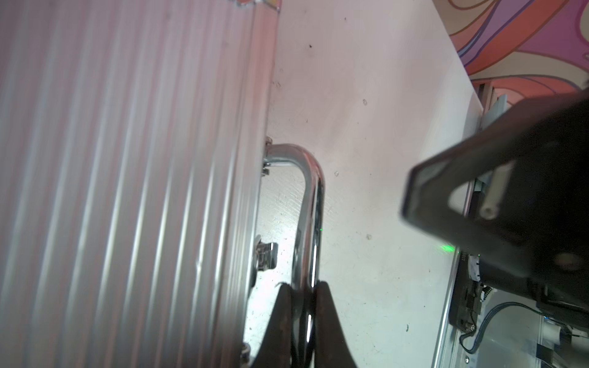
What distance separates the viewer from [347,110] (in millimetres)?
190

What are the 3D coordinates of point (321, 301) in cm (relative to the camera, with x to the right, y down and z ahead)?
(1.0, 4.0, 7.3)

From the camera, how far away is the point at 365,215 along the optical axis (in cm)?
19.9

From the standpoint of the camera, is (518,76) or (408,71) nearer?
(408,71)

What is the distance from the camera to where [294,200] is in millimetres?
158

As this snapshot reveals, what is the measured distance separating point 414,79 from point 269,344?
293 mm

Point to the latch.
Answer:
[264,254]

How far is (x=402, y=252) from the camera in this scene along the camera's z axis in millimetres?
231

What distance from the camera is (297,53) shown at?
0.162 meters

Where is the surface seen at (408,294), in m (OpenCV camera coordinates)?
(0.129, 0.121, 0.234)

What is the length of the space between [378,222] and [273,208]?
0.390 ft

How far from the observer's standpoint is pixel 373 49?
21.2cm

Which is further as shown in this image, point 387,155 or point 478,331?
point 478,331

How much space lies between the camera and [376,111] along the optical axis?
0.211m

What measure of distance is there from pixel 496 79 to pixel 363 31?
36.7 centimetres

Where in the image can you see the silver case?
(127, 191)

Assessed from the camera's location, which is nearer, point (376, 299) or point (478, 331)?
point (376, 299)

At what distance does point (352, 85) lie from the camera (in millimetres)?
194

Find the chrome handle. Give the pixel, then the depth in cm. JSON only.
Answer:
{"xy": [313, 197], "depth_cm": 8.2}

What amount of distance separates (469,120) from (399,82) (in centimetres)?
19.2
